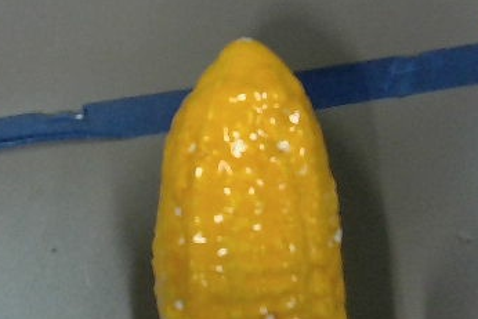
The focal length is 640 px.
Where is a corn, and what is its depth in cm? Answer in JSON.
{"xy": [246, 246], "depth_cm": 13.4}
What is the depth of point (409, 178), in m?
0.162
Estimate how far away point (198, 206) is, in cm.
13.6
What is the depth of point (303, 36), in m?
0.157
